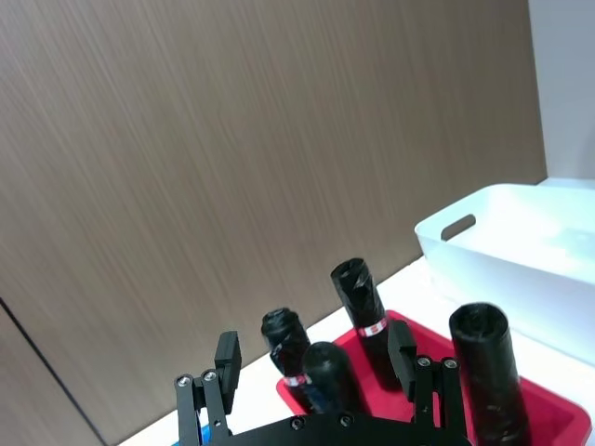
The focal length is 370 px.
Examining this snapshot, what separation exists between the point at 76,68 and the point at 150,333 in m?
0.35

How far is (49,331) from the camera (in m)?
0.45

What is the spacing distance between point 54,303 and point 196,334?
0.19m

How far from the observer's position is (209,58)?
489mm

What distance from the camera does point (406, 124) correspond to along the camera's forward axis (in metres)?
0.65

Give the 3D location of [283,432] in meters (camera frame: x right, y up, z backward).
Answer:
(-0.006, -0.076, -0.129)

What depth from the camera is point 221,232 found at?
532mm

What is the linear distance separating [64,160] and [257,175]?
244 mm

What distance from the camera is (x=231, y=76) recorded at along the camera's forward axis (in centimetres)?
50.5

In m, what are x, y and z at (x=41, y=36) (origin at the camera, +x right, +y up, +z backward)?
(-0.291, 0.205, -0.409)

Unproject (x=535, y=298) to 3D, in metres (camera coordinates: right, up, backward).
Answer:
(0.265, -0.090, -0.409)

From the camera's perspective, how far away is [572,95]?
740 mm

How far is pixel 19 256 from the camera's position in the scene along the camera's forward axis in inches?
16.89

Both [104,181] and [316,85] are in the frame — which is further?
[316,85]

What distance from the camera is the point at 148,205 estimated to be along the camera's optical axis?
0.48 meters

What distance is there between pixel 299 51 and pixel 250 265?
1.079 ft

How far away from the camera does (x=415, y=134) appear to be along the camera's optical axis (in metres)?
0.66

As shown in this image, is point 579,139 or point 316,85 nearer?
point 316,85

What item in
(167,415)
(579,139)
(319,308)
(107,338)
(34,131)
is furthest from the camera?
(579,139)

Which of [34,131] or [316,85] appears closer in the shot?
[34,131]

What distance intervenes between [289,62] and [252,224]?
24.6cm

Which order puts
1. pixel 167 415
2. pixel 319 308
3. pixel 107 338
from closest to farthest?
pixel 107 338 → pixel 167 415 → pixel 319 308

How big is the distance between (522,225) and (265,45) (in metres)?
0.50
